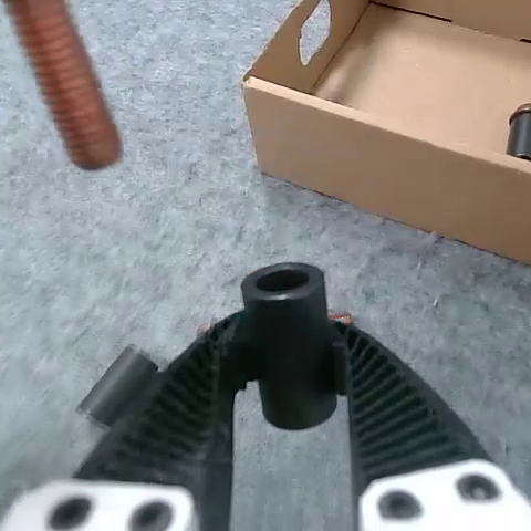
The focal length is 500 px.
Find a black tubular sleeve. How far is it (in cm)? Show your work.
Location: (289, 349)
Edges: (271, 266), (306, 428)
Apparent size = √((306 - 271)² + (428 - 266)²) = 166 px
Physical size ≈ 4.1 cm
Distance from the camera = focal length · physical size / apparent size = 500 · 4.1 / 166 = 12.3 cm
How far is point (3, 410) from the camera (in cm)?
22.9
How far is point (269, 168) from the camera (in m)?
0.285
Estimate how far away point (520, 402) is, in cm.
21.9
